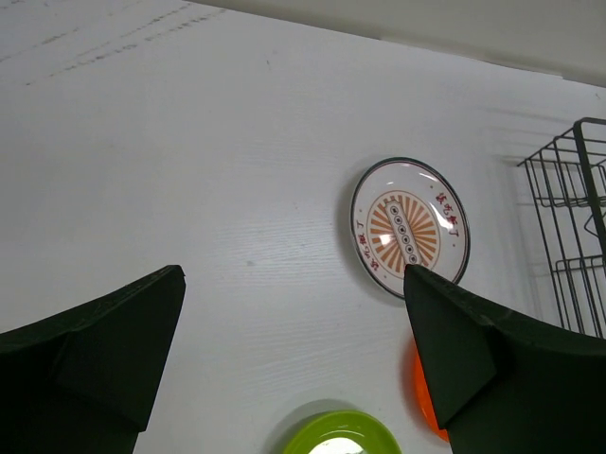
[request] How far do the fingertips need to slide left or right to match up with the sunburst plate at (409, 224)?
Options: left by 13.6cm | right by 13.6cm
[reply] right by 13.6cm
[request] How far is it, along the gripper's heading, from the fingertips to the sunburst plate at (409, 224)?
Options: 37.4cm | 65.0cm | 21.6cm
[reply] 21.6cm
